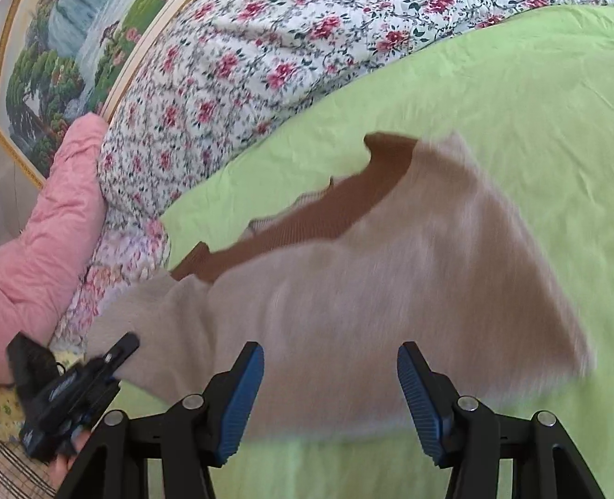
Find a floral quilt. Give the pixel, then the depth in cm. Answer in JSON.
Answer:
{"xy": [286, 47], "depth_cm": 37.4}

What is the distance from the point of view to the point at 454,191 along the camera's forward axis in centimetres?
18.6

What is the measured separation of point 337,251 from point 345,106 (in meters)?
0.272

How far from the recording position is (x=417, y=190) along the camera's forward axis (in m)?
0.232

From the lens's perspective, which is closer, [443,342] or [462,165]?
[443,342]

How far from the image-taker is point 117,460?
4.6 cm

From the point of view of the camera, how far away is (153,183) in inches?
25.05

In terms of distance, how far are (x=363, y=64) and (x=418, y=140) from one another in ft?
0.731

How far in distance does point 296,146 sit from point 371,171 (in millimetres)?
198

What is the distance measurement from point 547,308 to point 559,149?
15.4cm

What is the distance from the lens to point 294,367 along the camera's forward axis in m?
0.200

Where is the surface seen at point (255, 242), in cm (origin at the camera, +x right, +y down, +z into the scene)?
(-7.0, -1.0, 38.7)

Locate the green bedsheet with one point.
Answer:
(588, 191)

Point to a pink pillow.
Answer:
(26,265)

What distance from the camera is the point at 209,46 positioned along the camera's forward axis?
1.256 ft

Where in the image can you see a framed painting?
[68,56]

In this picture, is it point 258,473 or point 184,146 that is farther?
point 184,146

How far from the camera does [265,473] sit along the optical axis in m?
0.170

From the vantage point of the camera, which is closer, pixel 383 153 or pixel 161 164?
pixel 383 153

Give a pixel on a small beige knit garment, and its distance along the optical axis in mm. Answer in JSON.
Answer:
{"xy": [370, 302], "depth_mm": 184}

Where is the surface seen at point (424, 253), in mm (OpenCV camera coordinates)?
(73, 2, 167)

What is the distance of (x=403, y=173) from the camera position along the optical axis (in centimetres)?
25.5
